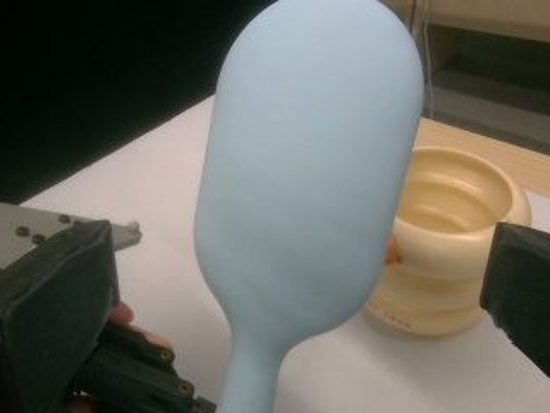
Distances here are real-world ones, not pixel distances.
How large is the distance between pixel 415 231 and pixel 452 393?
0.375 feet

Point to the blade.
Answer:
(311, 172)

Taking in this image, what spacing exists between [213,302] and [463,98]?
1811 millimetres

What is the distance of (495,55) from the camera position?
6.647ft

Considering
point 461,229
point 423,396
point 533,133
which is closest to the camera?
point 423,396

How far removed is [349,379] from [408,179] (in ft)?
0.478

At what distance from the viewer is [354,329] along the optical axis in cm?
27.6

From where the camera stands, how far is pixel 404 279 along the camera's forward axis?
229 mm

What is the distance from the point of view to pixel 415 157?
0.265 metres

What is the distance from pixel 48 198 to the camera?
42.0 centimetres

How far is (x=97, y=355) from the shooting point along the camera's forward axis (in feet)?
0.545

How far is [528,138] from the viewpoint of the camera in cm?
151.3

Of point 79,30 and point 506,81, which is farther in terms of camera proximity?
point 506,81

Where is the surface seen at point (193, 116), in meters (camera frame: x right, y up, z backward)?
(-0.115, 0.127, -0.523)

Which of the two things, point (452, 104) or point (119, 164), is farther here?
point (452, 104)

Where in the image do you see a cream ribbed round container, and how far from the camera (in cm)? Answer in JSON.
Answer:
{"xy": [449, 246], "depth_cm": 20.2}

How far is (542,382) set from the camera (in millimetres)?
239

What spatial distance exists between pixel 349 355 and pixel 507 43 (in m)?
2.440

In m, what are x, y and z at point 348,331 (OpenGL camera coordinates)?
(0.053, -0.091, -0.275)
